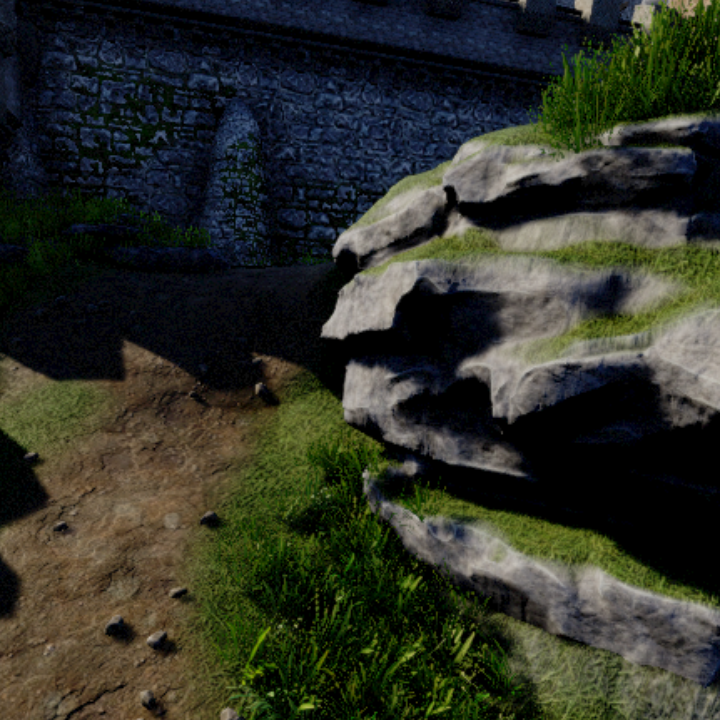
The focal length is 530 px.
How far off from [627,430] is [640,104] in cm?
369

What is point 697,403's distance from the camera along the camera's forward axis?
500 centimetres

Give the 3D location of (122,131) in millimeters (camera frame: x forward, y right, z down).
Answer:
(20715, -8928, -8410)

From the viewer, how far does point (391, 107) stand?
23.5 metres

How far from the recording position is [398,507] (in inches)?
296

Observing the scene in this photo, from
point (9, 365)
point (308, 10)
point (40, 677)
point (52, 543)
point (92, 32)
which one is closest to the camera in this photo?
point (40, 677)

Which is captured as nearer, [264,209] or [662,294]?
[662,294]

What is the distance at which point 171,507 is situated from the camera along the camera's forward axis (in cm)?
791

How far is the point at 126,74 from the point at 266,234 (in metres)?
7.42

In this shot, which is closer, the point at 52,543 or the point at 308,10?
the point at 52,543

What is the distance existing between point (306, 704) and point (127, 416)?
6.66 metres

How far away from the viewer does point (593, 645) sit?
5.70m

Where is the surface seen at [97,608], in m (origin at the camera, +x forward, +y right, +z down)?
(5.96, -3.16, 3.00)

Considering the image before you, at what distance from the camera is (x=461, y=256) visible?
662cm

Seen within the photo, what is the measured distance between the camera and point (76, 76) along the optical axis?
2009 centimetres

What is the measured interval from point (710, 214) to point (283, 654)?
254 inches

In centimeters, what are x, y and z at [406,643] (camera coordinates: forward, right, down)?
(597, 55, 335)

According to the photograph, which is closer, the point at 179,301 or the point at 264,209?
the point at 179,301

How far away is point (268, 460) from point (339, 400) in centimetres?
224

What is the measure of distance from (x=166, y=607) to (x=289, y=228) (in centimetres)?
1869

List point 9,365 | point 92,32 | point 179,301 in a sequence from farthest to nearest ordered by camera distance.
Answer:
point 92,32, point 179,301, point 9,365

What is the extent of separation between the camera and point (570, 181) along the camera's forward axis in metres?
6.40

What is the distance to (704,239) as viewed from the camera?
5.81 meters
